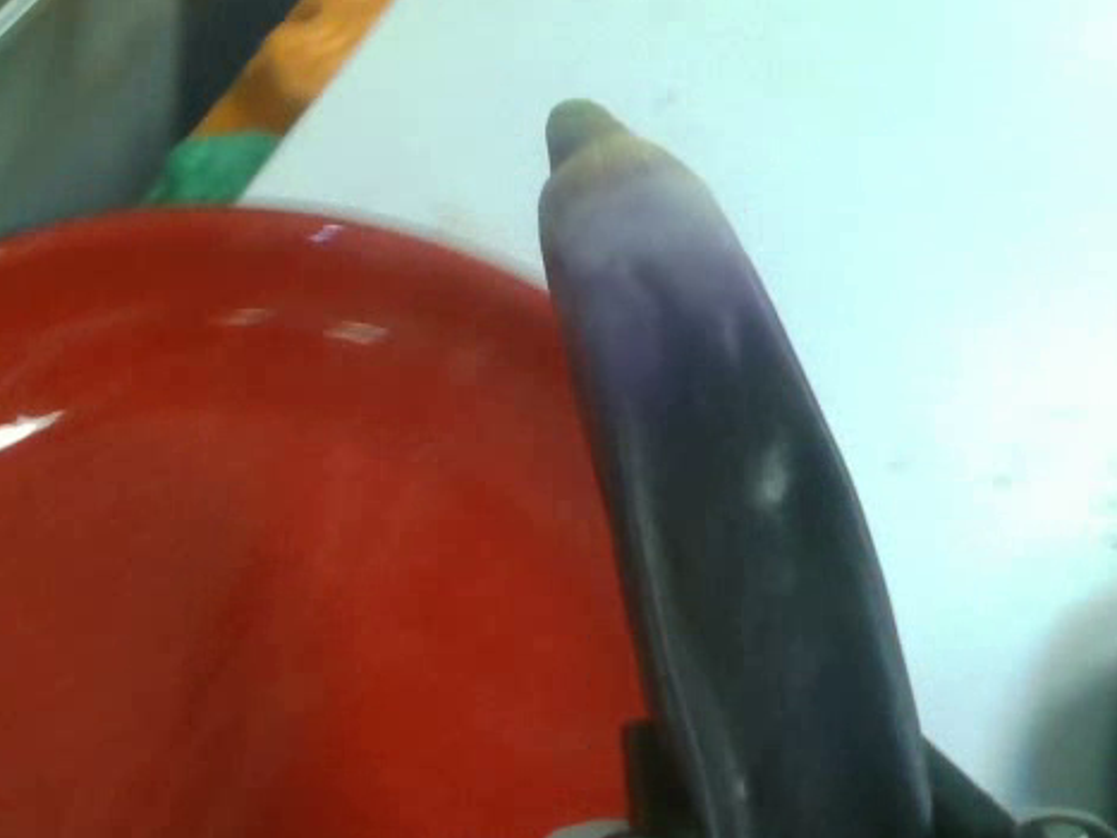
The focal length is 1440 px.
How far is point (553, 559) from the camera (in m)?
0.332
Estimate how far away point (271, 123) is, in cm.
76.4
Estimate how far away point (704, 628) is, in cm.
15.6
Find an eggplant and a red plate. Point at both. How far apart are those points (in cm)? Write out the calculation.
Eggplant: pixel (745, 556), depth ≈ 15.7 cm
Red plate: pixel (187, 604), depth ≈ 30.9 cm
Difference in the image plane ≈ 9.6 cm
Depth difference = 30.9 − 15.7 = 15.2 cm
Straight-line distance = √(difference in the image plane² + depth difference²) = √(9.6² + 15.2²) = 18.0 cm
